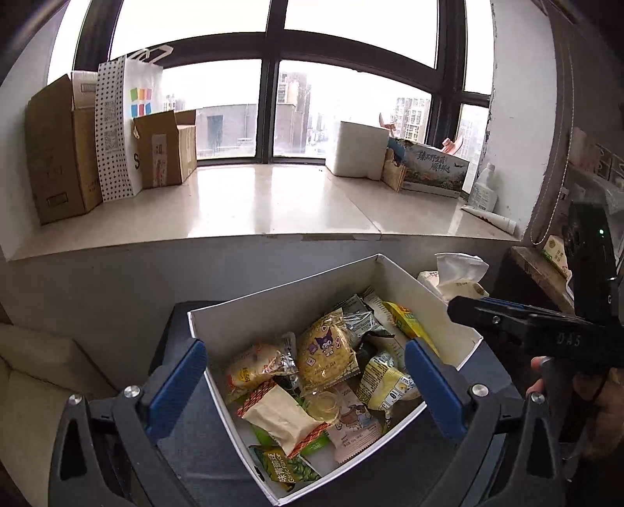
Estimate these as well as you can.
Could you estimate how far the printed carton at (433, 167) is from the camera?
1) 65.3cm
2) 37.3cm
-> 1) 65.3cm
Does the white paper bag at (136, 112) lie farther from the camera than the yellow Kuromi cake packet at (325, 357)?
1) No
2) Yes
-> 2) Yes
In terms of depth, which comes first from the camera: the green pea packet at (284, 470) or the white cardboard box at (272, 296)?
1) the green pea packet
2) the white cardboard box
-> 1) the green pea packet
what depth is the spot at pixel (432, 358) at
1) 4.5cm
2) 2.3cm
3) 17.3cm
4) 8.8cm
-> 4) 8.8cm
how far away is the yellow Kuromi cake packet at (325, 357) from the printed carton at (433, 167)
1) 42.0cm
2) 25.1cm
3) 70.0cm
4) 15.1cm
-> 3) 70.0cm
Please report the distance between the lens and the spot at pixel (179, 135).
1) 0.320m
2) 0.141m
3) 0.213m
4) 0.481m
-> 4) 0.481m
